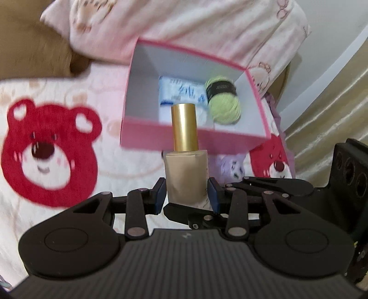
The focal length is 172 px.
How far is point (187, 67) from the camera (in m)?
0.38
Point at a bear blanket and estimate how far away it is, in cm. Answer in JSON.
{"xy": [50, 161], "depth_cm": 23.3}
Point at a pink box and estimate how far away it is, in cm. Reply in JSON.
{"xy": [222, 142], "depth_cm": 30.7}
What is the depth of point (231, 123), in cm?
41.8
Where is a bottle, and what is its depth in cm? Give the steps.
Location: (186, 177)
Endpoints: (163, 157), (207, 155)
Apparent size = √((207 - 163)² + (157 - 155)²) = 44 px
True size ≈ 3.9 cm
Distance from the camera = focal length × true size / apparent size = 172 × 3.9 / 44 = 15.2 cm
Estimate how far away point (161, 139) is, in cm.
27.9
